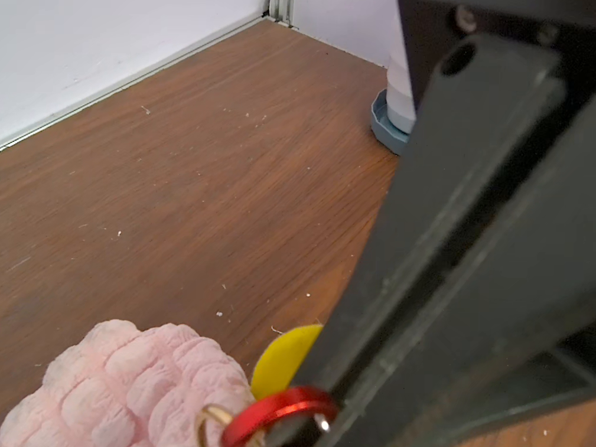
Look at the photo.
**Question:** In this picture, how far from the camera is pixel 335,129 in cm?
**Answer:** 52.3 centimeters

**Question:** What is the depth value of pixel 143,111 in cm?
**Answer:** 51.0 centimeters

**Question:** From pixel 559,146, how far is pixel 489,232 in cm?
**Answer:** 1.5 centimeters

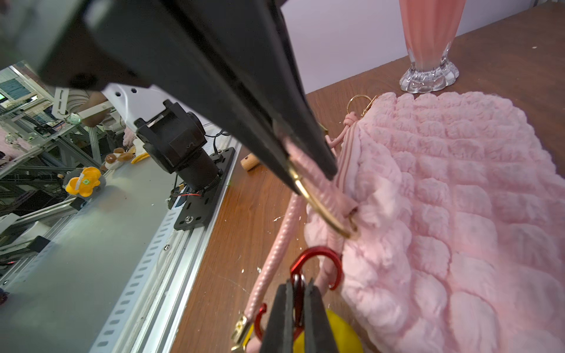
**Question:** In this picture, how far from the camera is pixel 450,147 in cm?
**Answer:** 16.1 centimeters

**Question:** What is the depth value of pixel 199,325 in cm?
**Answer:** 22.3 centimeters

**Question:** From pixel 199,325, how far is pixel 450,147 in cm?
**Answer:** 30.1 centimeters

